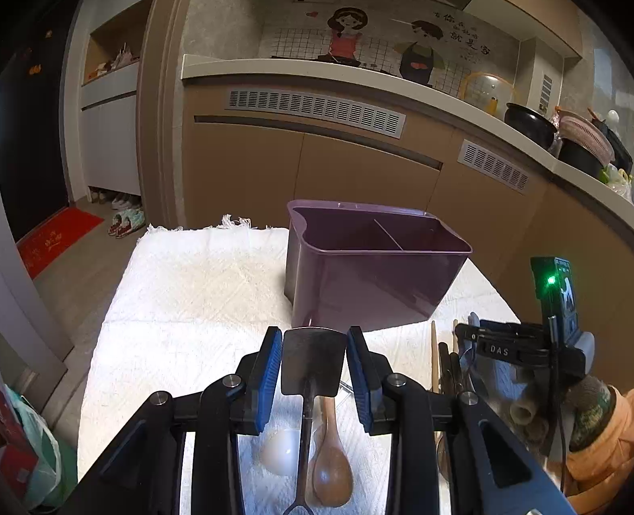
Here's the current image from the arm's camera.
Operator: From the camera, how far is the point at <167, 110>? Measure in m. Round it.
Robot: 0.66 meters
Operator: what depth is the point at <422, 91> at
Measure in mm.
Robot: 541 millimeters
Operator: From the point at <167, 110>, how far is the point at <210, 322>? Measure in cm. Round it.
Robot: 86 centimeters
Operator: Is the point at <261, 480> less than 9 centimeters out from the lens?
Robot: no
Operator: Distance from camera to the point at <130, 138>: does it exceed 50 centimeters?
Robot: yes
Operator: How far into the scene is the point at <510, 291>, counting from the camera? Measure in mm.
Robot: 726 millimeters
